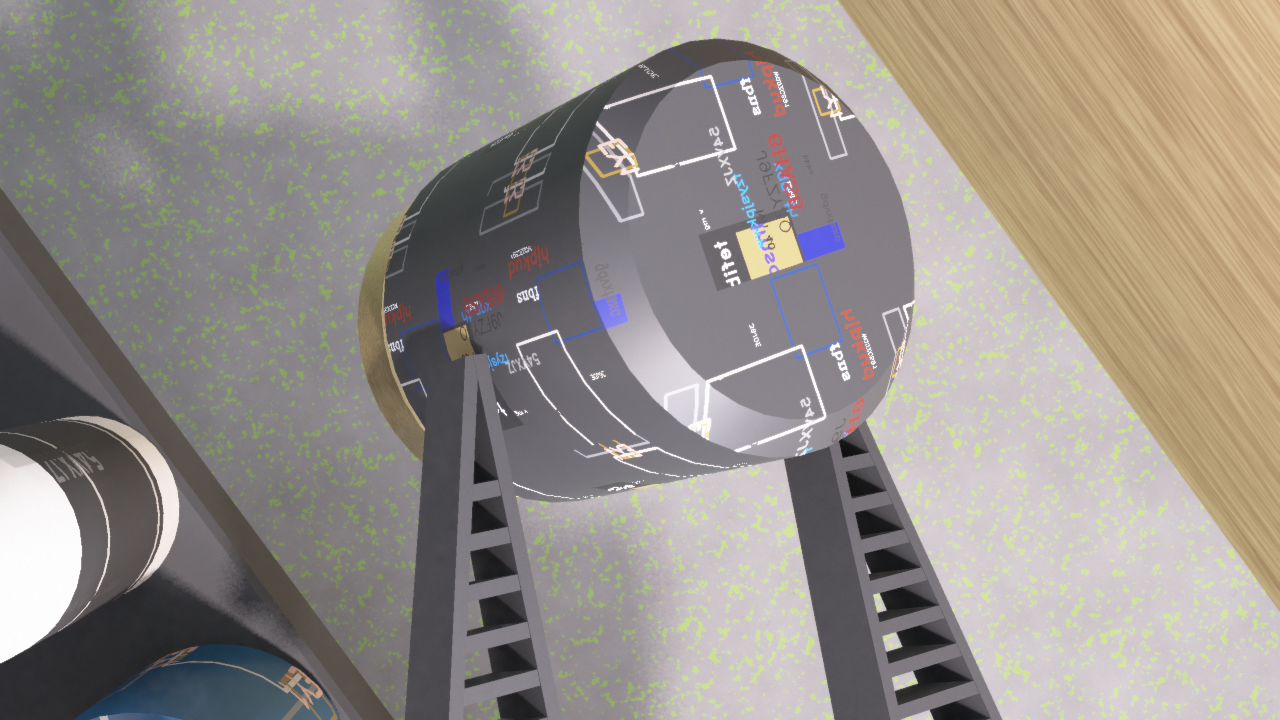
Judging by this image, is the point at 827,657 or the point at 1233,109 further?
the point at 1233,109

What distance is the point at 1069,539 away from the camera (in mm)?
1124

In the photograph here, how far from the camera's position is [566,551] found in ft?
3.69

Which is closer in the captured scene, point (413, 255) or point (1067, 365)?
point (413, 255)

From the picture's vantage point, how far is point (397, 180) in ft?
3.67

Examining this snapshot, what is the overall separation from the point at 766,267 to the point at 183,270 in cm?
86.0

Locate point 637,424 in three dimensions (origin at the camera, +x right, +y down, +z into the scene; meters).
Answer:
(0.000, 0.011, 0.316)

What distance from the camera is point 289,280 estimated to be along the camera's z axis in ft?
3.67

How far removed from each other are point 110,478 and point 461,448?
0.389 ft

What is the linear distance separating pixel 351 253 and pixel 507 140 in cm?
78.7

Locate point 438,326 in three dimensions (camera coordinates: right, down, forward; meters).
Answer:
(-0.039, -0.006, 0.343)

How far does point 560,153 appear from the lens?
0.32 meters

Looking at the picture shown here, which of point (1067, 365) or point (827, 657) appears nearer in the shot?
point (827, 657)

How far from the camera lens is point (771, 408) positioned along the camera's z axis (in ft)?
1.03

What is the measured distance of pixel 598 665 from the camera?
112.7 centimetres

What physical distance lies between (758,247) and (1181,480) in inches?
34.32

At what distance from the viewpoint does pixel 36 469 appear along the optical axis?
367 millimetres
